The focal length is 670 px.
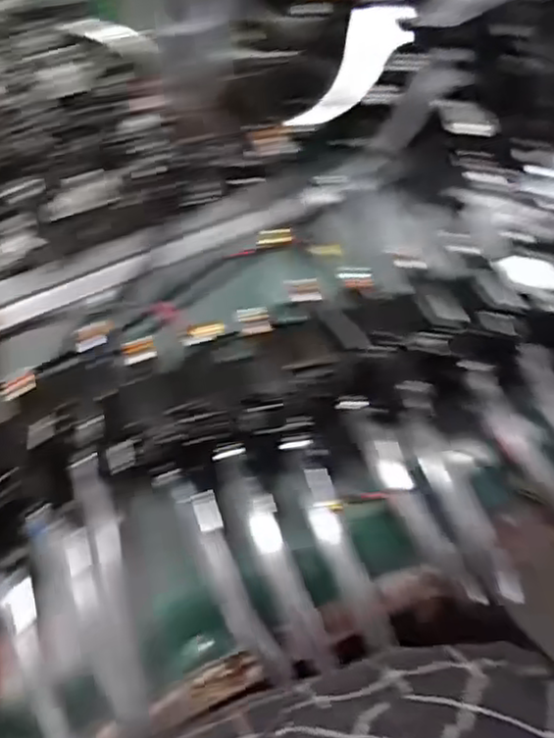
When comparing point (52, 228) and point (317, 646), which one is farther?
point (52, 228)

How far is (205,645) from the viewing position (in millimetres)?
426

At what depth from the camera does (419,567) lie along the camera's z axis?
1.537 ft

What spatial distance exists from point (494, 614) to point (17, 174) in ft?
1.77

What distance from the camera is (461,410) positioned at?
1.600 ft

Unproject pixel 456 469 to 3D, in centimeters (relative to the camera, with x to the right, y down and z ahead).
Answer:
(11.1, 6.3, 47.8)

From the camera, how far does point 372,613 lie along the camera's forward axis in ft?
1.49

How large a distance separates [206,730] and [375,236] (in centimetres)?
35.3

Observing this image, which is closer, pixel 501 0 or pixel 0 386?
pixel 0 386

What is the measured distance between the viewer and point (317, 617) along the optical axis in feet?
1.47

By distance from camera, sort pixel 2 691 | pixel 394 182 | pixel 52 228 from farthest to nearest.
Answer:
1. pixel 394 182
2. pixel 52 228
3. pixel 2 691

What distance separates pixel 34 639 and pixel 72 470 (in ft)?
0.33

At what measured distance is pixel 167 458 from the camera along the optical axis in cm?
42.7

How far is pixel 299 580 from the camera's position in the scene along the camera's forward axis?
454 millimetres

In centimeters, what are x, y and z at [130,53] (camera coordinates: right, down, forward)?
(-12.7, -27.5, 54.7)

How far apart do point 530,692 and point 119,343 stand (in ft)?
1.01

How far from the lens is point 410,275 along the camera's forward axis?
523mm

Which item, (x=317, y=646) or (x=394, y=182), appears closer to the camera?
(x=317, y=646)

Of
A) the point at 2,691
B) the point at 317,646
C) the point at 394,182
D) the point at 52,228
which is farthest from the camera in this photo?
the point at 394,182

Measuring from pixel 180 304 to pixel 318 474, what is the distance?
6.16 inches

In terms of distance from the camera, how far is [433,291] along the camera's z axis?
0.51 m

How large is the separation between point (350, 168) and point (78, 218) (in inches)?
8.72

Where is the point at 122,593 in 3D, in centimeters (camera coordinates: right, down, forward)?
(-9.9, 13.7, 42.5)
